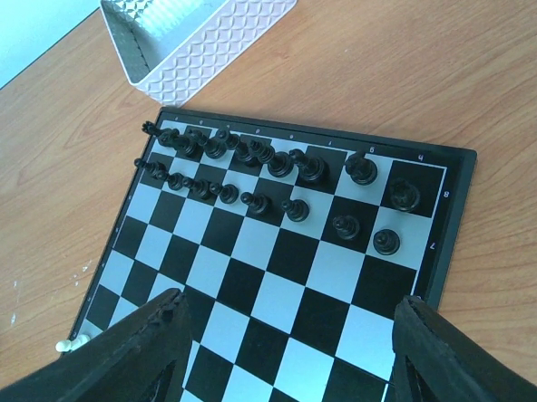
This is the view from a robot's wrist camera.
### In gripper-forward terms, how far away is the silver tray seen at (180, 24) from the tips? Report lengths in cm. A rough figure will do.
about 37 centimetres

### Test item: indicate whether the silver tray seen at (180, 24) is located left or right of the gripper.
left

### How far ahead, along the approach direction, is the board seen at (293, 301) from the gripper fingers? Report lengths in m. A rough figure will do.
about 0.10 metres

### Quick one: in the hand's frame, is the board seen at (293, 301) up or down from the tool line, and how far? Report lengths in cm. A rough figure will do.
down 10 centimetres

